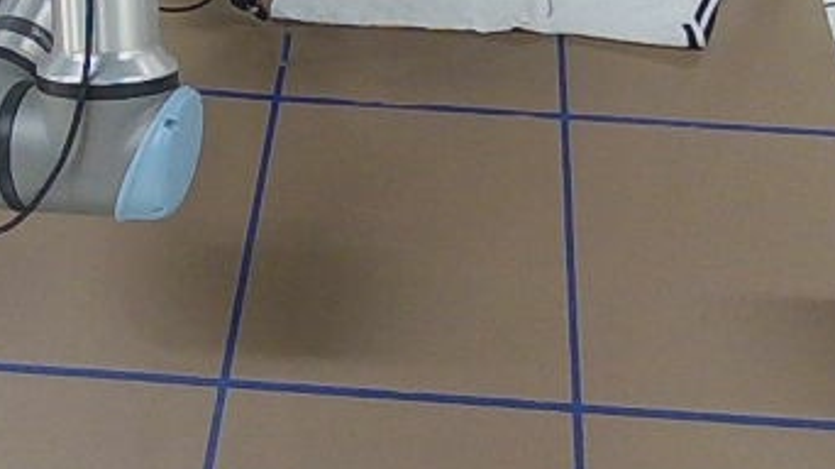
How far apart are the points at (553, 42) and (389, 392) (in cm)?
56.5
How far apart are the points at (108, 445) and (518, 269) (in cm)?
50.9
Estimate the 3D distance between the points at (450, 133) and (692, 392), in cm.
44.1
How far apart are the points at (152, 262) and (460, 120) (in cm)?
44.3
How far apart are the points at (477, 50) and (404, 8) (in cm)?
13.3
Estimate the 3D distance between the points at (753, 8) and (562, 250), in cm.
52.4
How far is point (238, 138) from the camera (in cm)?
121.8
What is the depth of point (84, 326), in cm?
106.0
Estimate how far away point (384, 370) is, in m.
1.03
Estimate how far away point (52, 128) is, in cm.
73.3
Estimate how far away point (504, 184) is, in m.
1.18
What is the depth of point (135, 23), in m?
0.73
